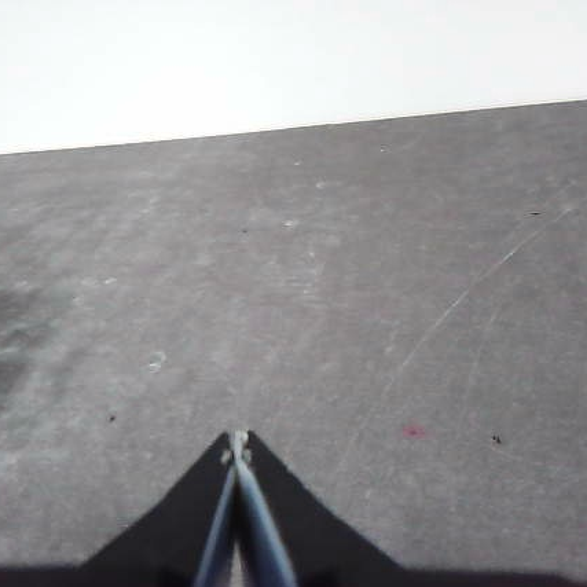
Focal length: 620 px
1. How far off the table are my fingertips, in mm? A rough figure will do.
about 121 mm
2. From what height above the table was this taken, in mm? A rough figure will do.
about 215 mm
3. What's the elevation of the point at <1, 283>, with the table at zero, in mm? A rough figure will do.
about 0 mm
